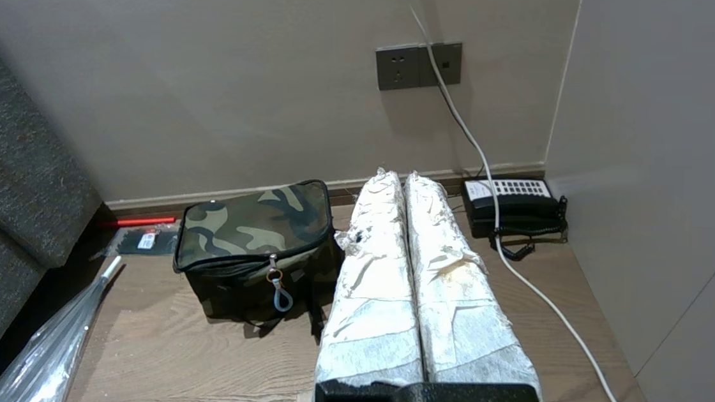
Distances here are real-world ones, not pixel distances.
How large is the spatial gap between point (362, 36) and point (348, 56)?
50 mm

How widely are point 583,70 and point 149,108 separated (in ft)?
3.006

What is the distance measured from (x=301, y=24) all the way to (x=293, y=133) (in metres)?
0.251

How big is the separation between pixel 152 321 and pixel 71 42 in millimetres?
595

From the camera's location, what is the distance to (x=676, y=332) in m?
0.581

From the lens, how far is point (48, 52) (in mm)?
842

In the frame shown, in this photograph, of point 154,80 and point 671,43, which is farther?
point 154,80

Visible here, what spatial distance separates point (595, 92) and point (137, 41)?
2.927ft

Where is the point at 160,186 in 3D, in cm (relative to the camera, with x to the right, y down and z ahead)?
(-51.0, -3.8, 107.5)

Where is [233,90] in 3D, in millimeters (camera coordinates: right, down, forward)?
(-268, -237, 901)

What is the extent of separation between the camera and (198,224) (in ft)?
2.777

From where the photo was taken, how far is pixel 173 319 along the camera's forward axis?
0.894 meters

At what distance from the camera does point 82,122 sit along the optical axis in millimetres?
951

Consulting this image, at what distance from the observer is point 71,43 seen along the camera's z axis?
32.79 inches

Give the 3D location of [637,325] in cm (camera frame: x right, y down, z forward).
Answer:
(47.5, 21.2, 67.4)

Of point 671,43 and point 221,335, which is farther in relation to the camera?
point 221,335

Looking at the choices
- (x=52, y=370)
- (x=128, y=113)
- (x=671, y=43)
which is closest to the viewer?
(x=671, y=43)

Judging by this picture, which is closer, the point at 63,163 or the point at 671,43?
the point at 671,43

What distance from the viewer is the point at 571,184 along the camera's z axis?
88.4 cm

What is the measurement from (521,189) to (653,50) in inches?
17.45

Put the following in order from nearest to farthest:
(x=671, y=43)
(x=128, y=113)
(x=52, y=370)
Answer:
(x=671, y=43) → (x=52, y=370) → (x=128, y=113)

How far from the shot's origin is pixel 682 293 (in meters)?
0.565

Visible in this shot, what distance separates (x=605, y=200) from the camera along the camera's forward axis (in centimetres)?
75.4
